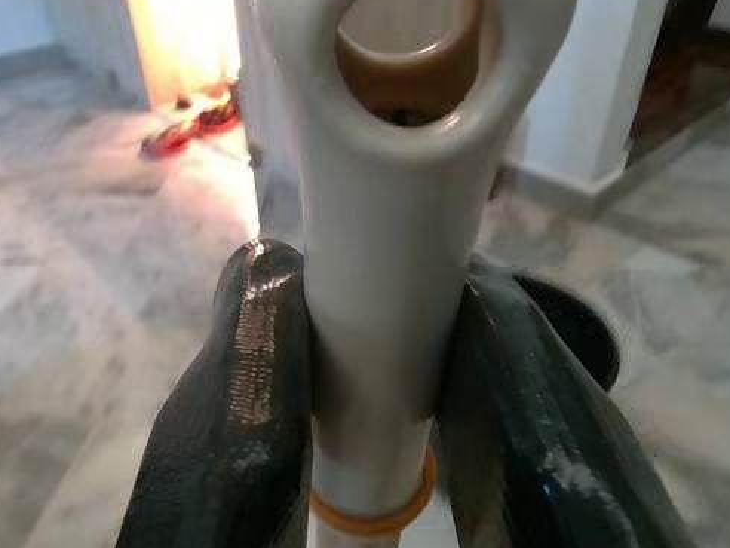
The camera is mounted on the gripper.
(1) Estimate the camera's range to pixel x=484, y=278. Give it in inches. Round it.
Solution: Roughly 3 inches.
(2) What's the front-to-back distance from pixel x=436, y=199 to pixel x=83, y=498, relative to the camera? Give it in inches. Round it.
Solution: Pixel x=83, y=498 sits 33 inches further back.
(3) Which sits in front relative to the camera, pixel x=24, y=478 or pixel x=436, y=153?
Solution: Pixel x=436, y=153 is nearer the lens.
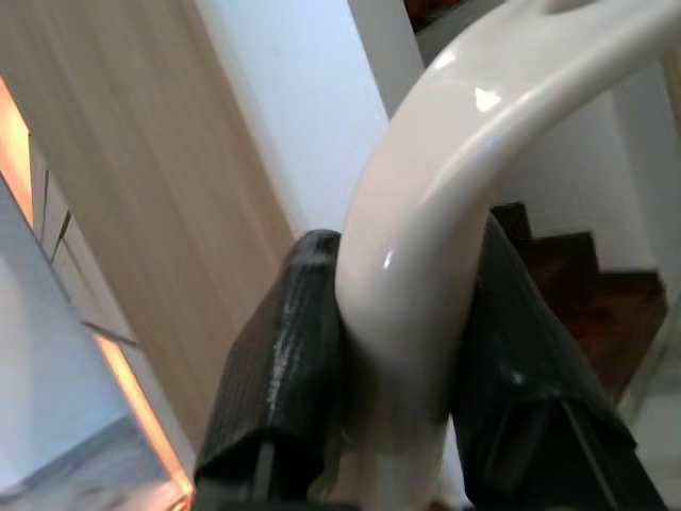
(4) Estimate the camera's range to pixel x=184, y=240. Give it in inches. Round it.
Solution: Roughly 36 inches.
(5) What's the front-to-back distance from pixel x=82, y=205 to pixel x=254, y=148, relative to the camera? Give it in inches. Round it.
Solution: Pixel x=254, y=148 sits 8 inches further back.
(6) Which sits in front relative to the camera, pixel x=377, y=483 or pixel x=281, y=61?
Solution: Pixel x=377, y=483 is nearer the lens.
